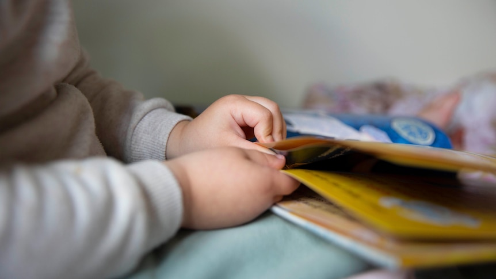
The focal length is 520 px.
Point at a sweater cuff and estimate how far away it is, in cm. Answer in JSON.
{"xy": [160, 199], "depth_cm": 34.7}
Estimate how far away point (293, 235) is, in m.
0.390
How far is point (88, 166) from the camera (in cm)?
33.7
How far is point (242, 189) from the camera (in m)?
0.380
